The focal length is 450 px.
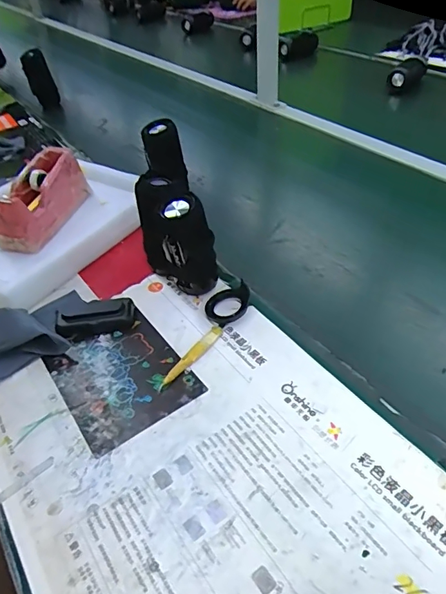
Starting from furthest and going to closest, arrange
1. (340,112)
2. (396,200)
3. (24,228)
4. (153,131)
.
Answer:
(340,112)
(396,200)
(153,131)
(24,228)

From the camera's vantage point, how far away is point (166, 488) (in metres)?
0.455

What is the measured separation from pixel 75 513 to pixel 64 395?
150 mm

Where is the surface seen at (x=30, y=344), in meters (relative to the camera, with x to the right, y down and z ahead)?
(-0.252, 0.063, 0.591)

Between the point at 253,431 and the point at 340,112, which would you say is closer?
the point at 253,431

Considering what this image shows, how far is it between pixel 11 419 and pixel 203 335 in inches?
9.92

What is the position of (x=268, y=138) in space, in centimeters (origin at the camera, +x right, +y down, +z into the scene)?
(13.3, -46.4, 132.1)

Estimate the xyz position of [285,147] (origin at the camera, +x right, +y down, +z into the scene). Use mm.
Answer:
(178, -430, 1291)

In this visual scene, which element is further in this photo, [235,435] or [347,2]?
[347,2]

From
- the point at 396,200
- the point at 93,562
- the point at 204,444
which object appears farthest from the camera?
the point at 396,200

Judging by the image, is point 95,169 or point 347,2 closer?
point 95,169

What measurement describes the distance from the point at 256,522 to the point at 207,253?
346 millimetres

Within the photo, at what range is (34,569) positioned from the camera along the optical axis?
40.9 centimetres

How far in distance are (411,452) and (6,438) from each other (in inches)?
17.37

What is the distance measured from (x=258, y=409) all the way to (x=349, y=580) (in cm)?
18.4

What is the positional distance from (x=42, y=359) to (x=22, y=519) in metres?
0.208

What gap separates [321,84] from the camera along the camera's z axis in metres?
1.711

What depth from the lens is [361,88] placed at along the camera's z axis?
5.672 feet

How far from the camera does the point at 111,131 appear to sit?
123.1cm

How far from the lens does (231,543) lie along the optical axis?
411 millimetres

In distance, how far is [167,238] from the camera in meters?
0.589

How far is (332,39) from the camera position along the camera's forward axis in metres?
2.036

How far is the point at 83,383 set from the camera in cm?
56.4
